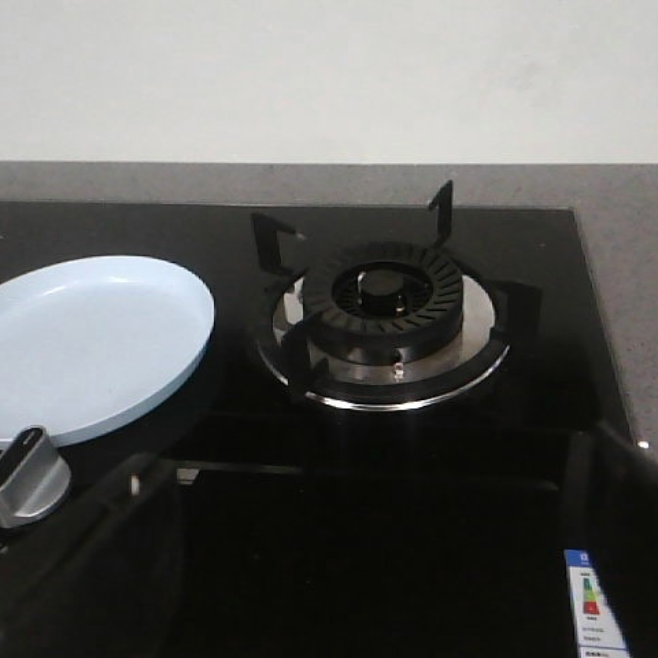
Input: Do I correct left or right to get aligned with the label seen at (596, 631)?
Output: Should be right.
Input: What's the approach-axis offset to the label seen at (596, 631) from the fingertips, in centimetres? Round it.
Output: About 13 cm, forward only.
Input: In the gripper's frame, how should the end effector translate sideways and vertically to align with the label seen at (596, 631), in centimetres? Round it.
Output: Shift 10 cm right and 16 cm down.
